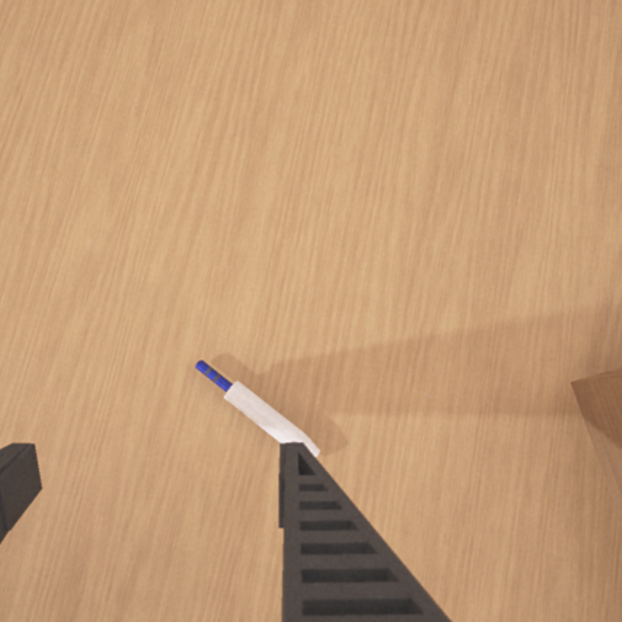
The distance between the camera and the plug located at x=258, y=409 comes out to 15.7cm.
The spot at pixel x=128, y=223 is at a depth of 17.3cm.
From the viewpoint of this photo, the spot at pixel x=430, y=509 is 16.0cm away.
